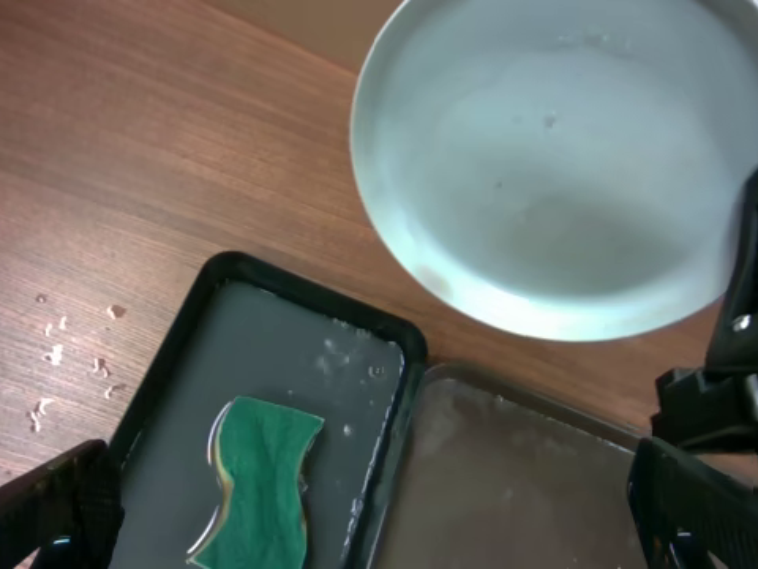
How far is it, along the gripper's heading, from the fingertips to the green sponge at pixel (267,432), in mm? The green sponge at pixel (267,432) lies ahead of the gripper tips, along the gripper axis, by 211mm.
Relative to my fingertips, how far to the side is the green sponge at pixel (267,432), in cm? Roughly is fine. To line the gripper up with the green sponge at pixel (267,432), it needs to move 8cm to the left.
